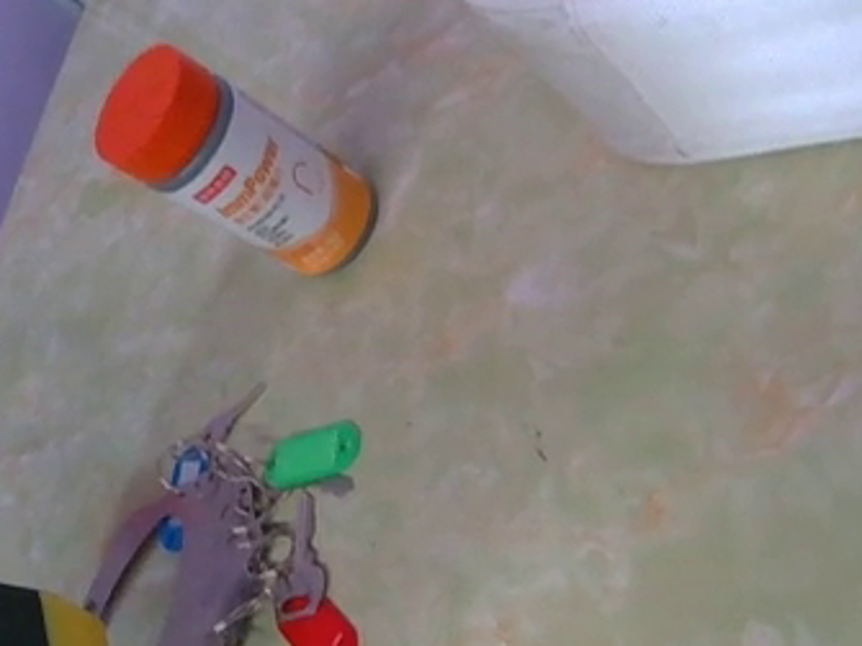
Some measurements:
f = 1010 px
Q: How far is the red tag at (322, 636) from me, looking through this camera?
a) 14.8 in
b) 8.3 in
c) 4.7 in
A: a)
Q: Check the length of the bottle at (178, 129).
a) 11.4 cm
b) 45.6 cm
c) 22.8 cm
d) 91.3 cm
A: a)
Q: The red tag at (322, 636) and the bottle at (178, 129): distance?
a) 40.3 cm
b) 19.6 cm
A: b)
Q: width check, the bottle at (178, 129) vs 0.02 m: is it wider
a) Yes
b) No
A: a)
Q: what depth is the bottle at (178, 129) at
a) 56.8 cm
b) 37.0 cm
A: b)
